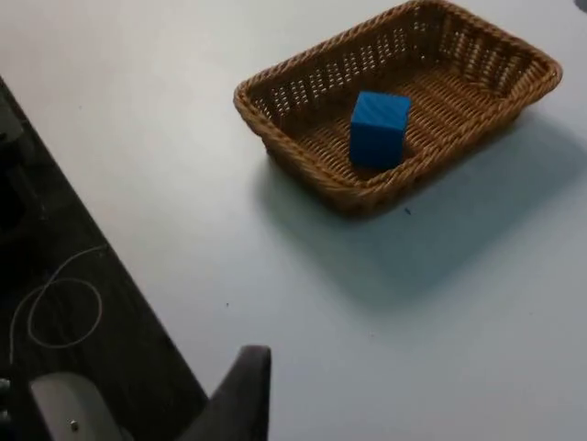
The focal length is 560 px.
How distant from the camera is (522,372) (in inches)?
16.74

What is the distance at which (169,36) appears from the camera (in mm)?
717

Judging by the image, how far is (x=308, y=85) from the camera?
0.587 m

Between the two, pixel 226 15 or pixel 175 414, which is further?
pixel 175 414

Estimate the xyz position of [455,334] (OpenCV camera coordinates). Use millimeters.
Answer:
(129, 78, 445)

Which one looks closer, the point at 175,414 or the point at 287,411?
the point at 287,411

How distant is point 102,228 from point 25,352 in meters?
0.903

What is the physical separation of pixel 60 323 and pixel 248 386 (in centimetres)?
133.9

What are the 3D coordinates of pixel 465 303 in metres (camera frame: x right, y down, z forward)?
(0.143, 0.055, 0.464)

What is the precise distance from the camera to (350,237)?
1.670ft

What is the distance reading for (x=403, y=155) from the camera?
0.562 meters

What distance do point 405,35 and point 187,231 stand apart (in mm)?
345

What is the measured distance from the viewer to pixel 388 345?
1.442ft

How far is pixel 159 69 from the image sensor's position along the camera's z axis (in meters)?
0.672

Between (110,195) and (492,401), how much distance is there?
1.260 ft

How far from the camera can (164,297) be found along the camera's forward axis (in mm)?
470

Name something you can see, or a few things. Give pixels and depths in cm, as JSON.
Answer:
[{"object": "basket", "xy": [276, 138], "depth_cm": 49.2}]

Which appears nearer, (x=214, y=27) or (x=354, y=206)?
(x=354, y=206)
